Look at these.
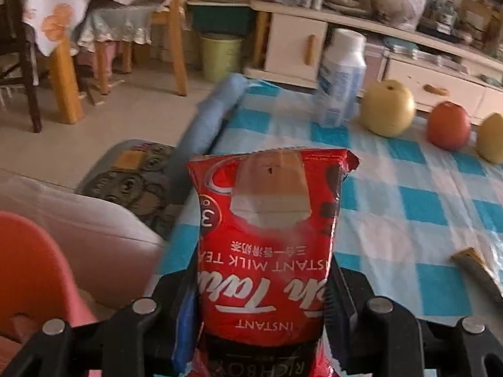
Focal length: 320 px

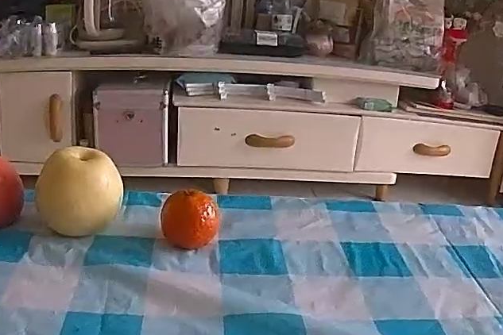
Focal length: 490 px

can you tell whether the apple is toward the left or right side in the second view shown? left
